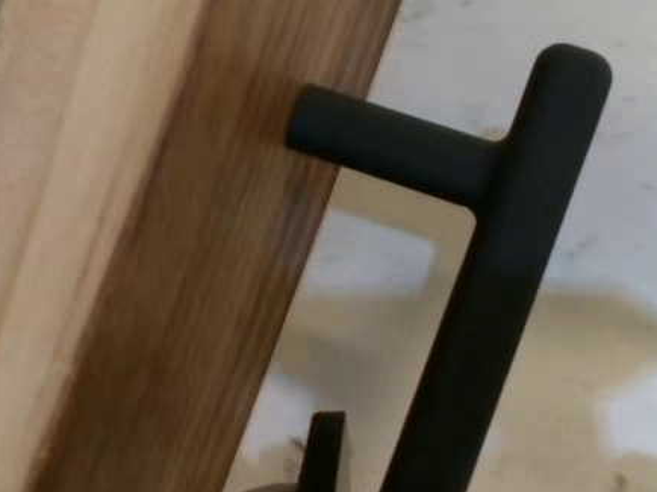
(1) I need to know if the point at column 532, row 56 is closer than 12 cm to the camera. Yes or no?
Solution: No.
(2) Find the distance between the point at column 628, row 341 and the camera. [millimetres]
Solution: 226 mm.
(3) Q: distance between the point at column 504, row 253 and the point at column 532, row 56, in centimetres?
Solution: 9.9 cm.
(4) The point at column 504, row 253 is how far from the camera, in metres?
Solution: 0.161 m.
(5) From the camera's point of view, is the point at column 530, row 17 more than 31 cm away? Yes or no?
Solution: No.
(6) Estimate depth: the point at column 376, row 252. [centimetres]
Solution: 24.3 cm.
